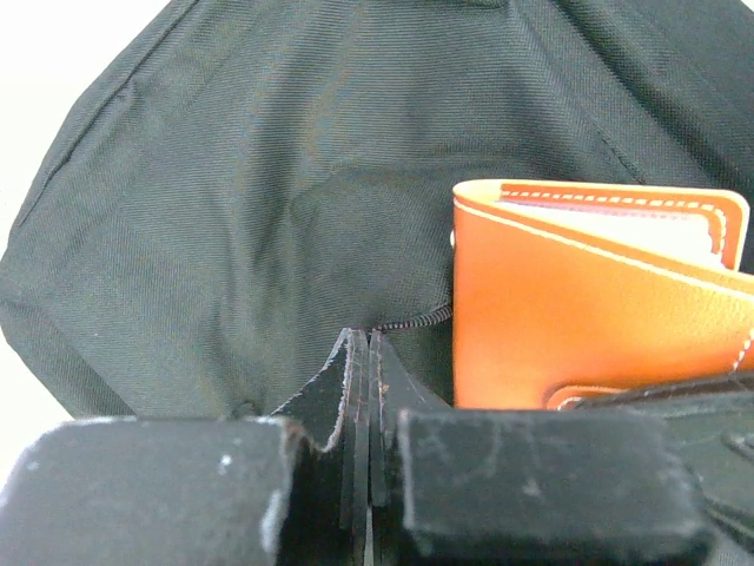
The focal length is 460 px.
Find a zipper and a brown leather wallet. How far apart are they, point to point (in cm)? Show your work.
Zipper: pixel (443, 313), depth ~ 19.2 cm
Brown leather wallet: pixel (574, 307), depth ~ 12.5 cm
Offset across the image ~ 2.7 cm
Depth offset = 19.2 - 12.5 = 6.7 cm
Total distance = sqrt(offset across the image**2 + depth offset**2) = sqrt(2.7**2 + 6.7**2) = 7.2 cm
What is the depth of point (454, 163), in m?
0.189
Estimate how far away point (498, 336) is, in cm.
14.6
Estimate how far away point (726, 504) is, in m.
0.100
